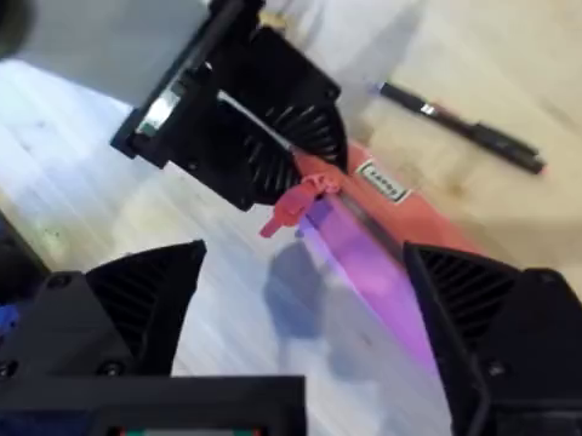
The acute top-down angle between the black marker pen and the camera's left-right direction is 30 deg.
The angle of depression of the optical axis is 76 deg.
